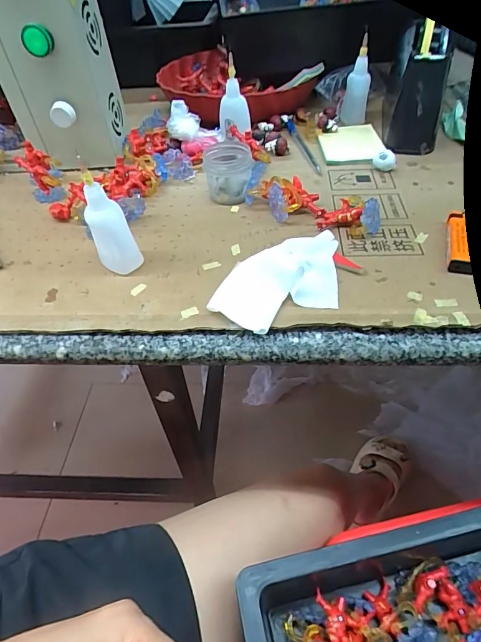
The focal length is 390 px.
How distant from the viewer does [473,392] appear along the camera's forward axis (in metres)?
1.033

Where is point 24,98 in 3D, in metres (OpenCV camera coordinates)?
(-0.260, -0.267, 0.474)

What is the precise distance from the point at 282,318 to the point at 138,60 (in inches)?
28.32

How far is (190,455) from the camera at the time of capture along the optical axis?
601 millimetres

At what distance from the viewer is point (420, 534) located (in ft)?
1.132

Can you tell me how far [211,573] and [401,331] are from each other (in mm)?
276

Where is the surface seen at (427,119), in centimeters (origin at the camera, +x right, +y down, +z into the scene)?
(22.3, -24.0, 46.8)

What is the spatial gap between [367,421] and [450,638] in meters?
0.704

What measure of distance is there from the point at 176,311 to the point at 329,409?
33.68 inches

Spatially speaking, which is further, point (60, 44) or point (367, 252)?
point (60, 44)

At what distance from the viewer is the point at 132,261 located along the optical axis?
1.165 feet

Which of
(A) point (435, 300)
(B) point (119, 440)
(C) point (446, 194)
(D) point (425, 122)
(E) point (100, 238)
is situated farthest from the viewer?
(B) point (119, 440)

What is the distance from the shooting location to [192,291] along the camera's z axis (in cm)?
33.2

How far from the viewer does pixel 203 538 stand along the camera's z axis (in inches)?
15.36

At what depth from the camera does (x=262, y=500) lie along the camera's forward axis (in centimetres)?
43.3

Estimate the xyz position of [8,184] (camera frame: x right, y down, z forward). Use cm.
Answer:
(-30.1, -17.7, 51.1)

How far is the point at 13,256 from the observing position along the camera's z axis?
0.392 meters

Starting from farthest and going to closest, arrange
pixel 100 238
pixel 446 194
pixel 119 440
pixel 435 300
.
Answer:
pixel 119 440
pixel 446 194
pixel 100 238
pixel 435 300

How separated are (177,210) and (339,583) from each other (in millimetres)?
421

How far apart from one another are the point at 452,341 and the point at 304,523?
0.836ft

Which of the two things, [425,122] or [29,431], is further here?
[29,431]

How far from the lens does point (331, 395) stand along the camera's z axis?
3.635ft

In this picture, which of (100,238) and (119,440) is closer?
(100,238)
